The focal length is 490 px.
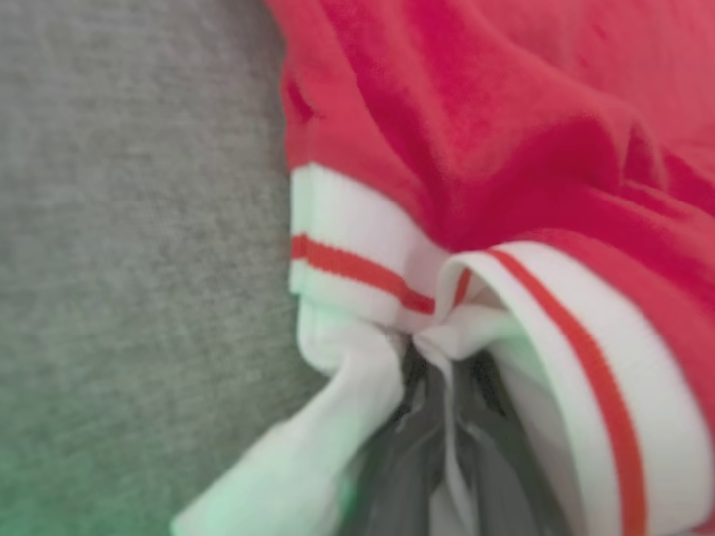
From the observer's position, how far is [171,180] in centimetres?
7.1

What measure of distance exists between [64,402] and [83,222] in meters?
0.02

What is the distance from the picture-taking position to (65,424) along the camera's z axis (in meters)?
0.06

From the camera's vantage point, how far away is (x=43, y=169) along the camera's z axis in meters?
0.06

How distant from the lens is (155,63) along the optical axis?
72mm

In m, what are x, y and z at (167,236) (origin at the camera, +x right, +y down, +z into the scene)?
(-0.024, -0.004, 0.070)

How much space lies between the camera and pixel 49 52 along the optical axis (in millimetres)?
67

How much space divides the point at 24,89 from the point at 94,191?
14mm

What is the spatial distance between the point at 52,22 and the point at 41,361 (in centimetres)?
4.2

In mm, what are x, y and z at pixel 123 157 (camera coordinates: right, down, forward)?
(-29, -14, 67)

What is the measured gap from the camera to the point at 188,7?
77 millimetres

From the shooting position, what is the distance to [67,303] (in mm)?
62

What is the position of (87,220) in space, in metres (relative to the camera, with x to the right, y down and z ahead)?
(-0.031, -0.006, 0.064)

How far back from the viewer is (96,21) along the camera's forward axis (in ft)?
0.23

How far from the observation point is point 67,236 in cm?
6.3
